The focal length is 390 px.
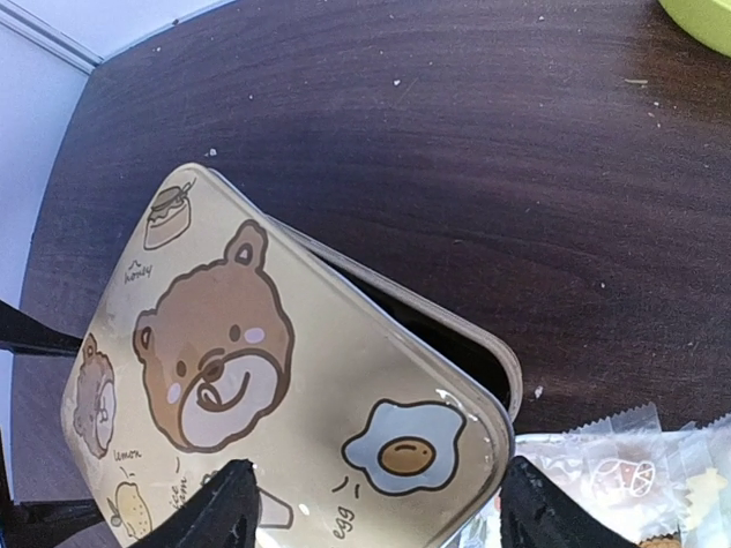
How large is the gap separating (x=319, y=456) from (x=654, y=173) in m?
0.183

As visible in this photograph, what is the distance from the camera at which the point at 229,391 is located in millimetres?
125

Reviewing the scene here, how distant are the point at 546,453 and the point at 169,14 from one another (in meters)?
0.536

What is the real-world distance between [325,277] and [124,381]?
111 mm

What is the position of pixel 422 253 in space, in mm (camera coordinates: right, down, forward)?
(27, -10, 183)

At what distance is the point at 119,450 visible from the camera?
14.4 cm

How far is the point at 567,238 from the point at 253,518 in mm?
159

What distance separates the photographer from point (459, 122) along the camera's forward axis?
188 mm

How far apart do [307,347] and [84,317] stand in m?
0.300

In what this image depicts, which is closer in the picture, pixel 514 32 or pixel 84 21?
pixel 514 32

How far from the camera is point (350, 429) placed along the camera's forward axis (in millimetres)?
106

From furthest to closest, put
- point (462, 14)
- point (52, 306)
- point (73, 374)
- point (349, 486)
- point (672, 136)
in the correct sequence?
point (52, 306), point (462, 14), point (73, 374), point (672, 136), point (349, 486)

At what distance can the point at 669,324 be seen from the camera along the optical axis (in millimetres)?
132

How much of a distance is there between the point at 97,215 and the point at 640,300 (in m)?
0.421

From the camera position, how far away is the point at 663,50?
0.147 m

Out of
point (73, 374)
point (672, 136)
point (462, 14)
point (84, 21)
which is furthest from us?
point (84, 21)

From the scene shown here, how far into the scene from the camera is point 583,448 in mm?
123

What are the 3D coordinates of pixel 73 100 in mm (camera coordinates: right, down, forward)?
(-452, -266, 446)

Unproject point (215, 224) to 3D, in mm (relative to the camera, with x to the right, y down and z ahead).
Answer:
(-58, -19, 144)

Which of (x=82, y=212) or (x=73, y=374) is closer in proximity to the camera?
(x=73, y=374)

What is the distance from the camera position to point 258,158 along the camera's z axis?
0.776 feet

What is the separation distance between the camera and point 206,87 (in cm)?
28.1

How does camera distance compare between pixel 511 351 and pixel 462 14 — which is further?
pixel 462 14
